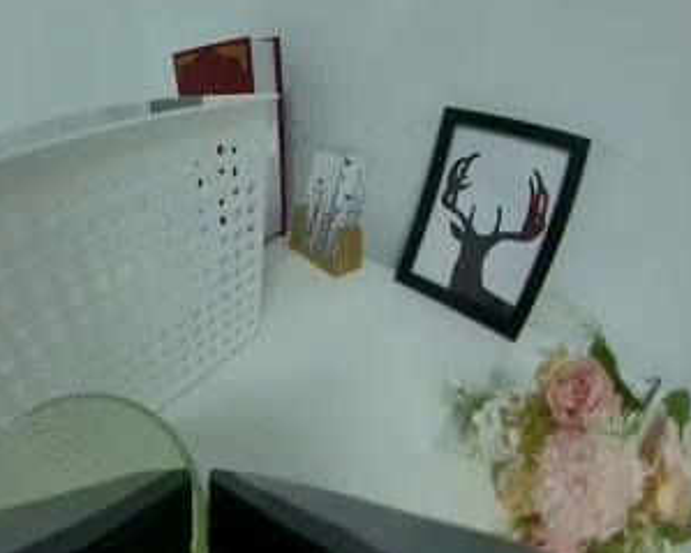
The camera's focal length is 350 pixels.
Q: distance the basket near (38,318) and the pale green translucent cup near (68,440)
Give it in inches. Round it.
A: 3 inches.
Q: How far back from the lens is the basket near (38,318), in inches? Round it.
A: 5 inches.
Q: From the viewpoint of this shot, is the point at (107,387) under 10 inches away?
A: Yes.
